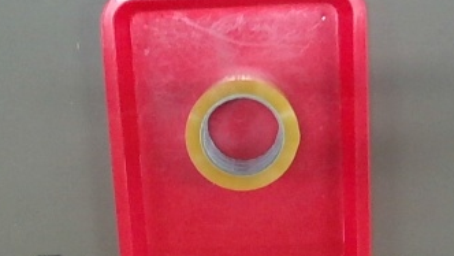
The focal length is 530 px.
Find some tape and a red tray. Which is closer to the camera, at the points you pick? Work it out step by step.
Tape: pixel (242, 174), depth ~ 52.1 cm
Red tray: pixel (208, 232), depth ~ 58.2 cm
Comparison: 52.1 < 58.2
Answer: tape
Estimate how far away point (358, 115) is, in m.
0.54
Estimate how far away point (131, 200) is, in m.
0.55
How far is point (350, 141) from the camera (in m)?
0.55
